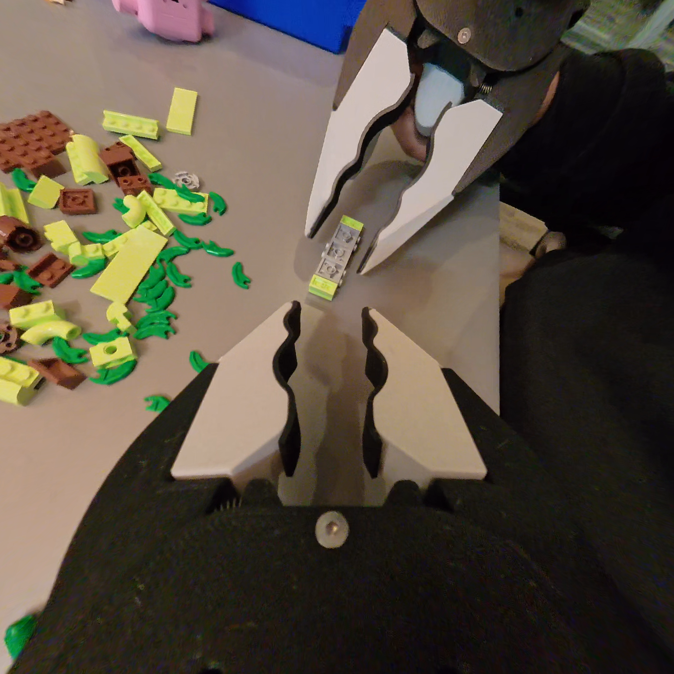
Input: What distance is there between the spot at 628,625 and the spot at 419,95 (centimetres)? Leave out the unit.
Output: 28
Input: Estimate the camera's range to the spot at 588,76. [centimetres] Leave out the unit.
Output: 20
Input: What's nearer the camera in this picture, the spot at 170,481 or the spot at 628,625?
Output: spot at 170,481
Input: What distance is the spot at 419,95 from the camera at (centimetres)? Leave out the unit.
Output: 16
